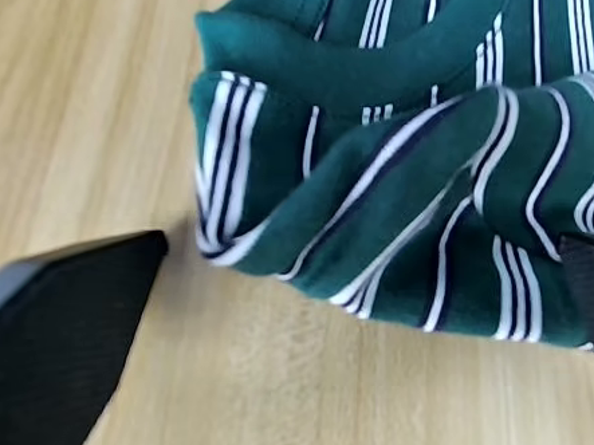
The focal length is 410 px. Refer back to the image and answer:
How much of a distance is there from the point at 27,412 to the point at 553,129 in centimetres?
13.1

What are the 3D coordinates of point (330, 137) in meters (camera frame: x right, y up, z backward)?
(0.009, 0.023, -0.111)

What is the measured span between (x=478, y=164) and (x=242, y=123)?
0.206 feet

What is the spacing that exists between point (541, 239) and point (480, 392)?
1.72 inches

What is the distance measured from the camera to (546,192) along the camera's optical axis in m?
0.106

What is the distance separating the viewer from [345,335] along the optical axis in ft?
0.347

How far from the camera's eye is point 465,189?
106 millimetres

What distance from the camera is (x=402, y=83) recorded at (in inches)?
4.81

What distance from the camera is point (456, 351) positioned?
0.106 meters

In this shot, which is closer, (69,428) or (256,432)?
(69,428)

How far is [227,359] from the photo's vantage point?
104 millimetres

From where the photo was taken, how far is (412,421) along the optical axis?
103 mm

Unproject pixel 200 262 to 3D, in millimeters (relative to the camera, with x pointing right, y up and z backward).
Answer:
(-25, -10, -108)

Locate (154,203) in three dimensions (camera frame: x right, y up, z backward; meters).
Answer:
(-0.038, 0.005, -0.111)

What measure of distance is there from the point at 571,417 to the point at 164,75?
0.148 m

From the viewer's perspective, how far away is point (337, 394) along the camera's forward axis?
0.104 m

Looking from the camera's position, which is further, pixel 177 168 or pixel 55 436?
pixel 177 168

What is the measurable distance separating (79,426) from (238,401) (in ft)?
0.114

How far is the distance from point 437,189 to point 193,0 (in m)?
0.096

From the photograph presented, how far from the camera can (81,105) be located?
11.8 centimetres

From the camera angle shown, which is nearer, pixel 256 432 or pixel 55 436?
pixel 55 436
